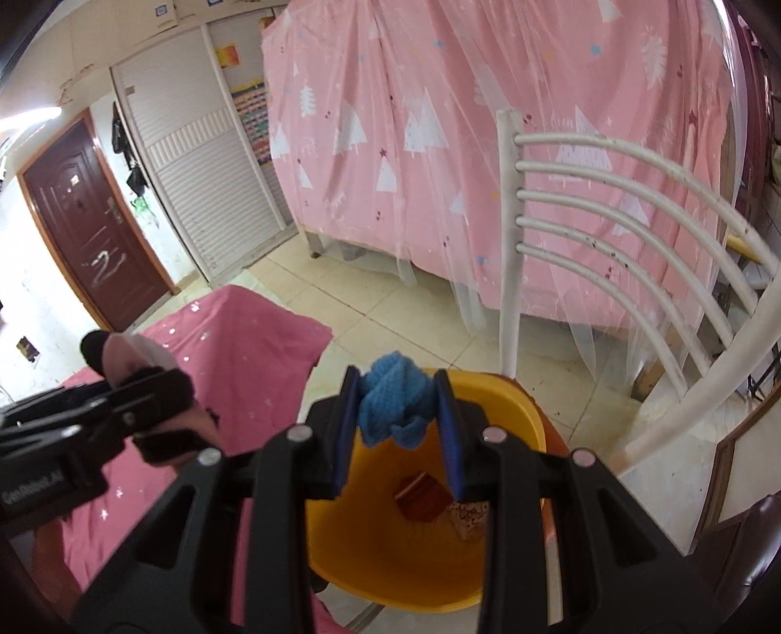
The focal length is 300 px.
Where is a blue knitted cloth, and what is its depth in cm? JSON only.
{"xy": [397, 406], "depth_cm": 9.5}
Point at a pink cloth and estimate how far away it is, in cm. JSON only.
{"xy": [250, 355], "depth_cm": 26.6}
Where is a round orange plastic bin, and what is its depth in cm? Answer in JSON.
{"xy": [367, 549], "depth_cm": 28.6}
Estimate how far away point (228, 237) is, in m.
1.955
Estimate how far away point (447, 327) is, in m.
1.193
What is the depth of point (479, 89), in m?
0.673
